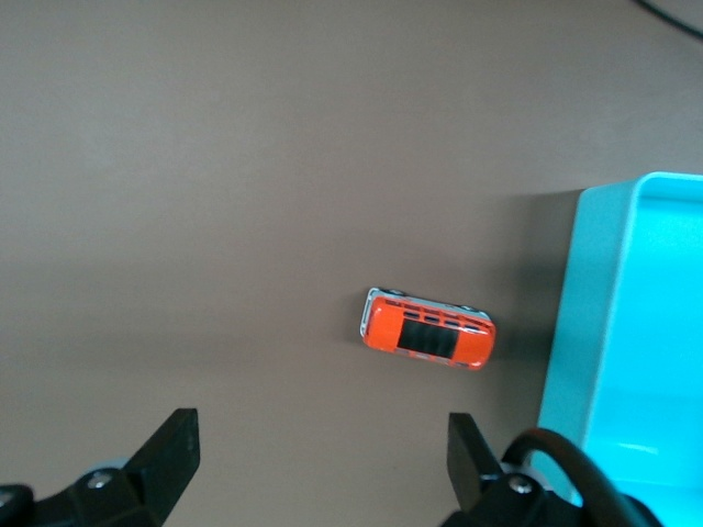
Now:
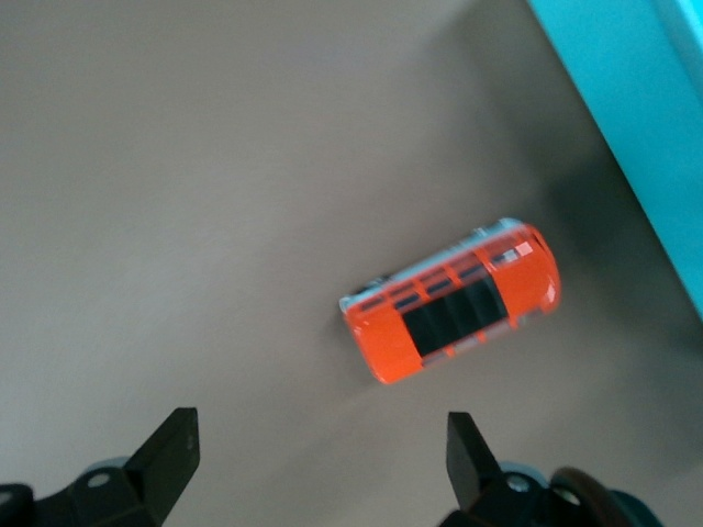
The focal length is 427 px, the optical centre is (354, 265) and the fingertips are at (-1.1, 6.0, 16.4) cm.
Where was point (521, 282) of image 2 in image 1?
[469, 346]
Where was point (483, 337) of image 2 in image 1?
[432, 358]
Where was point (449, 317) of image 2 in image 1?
[425, 337]
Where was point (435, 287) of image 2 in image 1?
[429, 318]
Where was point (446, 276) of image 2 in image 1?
[438, 317]
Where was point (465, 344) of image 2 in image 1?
[422, 355]
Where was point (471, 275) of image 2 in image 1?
[450, 325]
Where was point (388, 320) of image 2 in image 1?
[396, 316]
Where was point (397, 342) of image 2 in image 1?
[392, 329]
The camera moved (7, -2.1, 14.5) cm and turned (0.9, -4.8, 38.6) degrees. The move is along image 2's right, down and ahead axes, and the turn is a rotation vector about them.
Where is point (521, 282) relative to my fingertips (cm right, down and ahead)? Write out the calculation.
In image 1: (469, 346)
Lens distortion: small, but the parallax is too slight for a reliable depth
Estimated depth ≈ 21.6 cm
Right of the camera = (x − centre x) × depth ÷ focal length = (521 − 354) × 21.6 ÷ 427 = 8.4 cm
Down from the camera = (y − centre y) × depth ÷ focal length = (282 − 265) × 21.6 ÷ 427 = 0.9 cm
Offset = (right, down, depth) − fingertips = (8.4, 0.9, 21.6) − (-1.1, 6.0, 16.4) = (9.5, -5.1, 5.2) cm
Between the fingers? no
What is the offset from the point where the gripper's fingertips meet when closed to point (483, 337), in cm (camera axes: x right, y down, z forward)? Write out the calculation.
In image 1: (432, 358)
Lens distortion: small
Without the rotation = (432, 358) rotated by (-0.9, 4.8, -38.6) degrees = (512, 284)
Disparity in y = 284 − 337 = -53 px
Pixels from centre = 284 − 265 = 19 px
Depth = (focal length × move down − pixels from centre × move ahead) ÷ disparity = (427 × (-2.1) − 19 × 14.5) ÷ (-53) = (-896.7 − 275.5) ÷ (-53) = -1172.2 ÷ (-53) = 22.1 cm
Right of the camera = (x − centre x) × depth ÷ focal length = (483 − 354) × 22.1 ÷ 427 = 6.7 cm
Down from the camera = (y − centre y) × depth ÷ focal length = (337 − 265) × 22.1 ÷ 427 = 3.7 cm
Offset = (right, down, depth) − fingertips = (6.7, 3.7, 22.1) − (-1.1, 6.0, 16.4) = (7.8, -2.3, 5.7) cm
Between the fingers? no
